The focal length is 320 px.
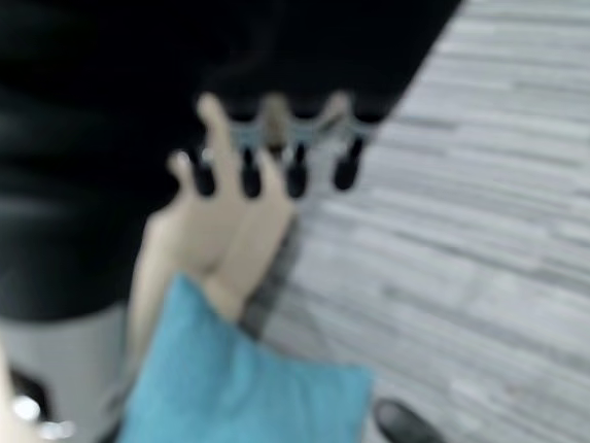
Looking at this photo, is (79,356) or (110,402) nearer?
(79,356)

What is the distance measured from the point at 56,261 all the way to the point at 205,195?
92 mm

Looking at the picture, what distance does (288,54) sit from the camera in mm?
71

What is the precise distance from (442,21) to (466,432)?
60.0 centimetres

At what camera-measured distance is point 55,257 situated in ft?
0.235

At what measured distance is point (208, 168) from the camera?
14.8 centimetres

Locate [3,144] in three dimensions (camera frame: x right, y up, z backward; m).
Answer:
(-0.051, 0.013, -0.056)

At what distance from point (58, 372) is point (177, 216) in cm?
32.1

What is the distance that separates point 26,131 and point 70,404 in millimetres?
107

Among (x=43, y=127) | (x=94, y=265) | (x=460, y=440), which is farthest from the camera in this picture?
(x=460, y=440)

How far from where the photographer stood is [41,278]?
0.074 m

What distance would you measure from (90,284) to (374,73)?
87mm

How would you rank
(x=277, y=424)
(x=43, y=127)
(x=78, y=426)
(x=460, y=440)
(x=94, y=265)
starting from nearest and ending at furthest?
(x=43, y=127) < (x=94, y=265) < (x=78, y=426) < (x=277, y=424) < (x=460, y=440)

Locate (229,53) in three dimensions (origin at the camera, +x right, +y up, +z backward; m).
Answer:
(-0.013, 0.032, -0.065)

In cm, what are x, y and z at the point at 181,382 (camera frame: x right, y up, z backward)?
(-11.7, -16.6, -31.9)

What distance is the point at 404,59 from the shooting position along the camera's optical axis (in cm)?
7.8

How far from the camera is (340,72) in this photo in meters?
0.078

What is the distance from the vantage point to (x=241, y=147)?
0.143 m

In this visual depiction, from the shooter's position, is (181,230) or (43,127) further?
(181,230)

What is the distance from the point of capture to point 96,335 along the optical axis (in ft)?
0.317

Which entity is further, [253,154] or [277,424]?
[277,424]

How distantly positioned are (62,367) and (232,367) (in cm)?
29.1

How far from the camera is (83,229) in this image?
0.069 meters
